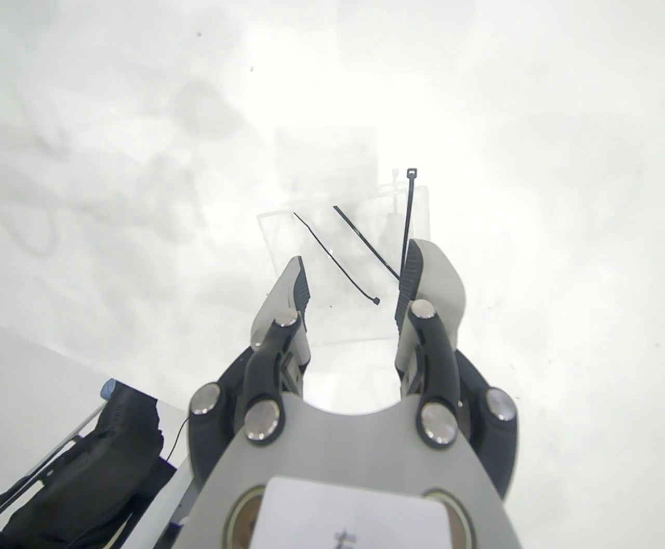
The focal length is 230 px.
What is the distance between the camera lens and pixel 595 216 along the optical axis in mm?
150

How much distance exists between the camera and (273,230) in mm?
169

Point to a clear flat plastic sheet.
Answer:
(337,325)

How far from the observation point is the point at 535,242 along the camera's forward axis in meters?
0.158

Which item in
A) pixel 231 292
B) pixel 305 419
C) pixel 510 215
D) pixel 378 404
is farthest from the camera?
pixel 378 404

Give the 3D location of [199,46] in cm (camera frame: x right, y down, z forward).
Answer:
(-8.9, -12.2, 13.4)

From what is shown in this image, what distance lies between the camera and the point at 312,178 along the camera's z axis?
0.155m

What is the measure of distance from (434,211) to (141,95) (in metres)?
0.202

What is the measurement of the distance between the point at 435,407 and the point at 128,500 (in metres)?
1.079

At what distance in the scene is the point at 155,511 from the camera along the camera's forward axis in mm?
310

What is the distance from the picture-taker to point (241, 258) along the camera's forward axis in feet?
0.588

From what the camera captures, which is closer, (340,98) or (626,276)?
(340,98)

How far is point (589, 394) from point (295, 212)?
0.946ft

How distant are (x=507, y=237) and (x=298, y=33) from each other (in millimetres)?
179

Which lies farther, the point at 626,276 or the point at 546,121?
the point at 626,276

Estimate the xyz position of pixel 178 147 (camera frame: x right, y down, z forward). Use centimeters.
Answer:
(-11.6, -7.3, 15.5)

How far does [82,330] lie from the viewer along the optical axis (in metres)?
0.221

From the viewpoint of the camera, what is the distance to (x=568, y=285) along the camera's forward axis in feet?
0.549
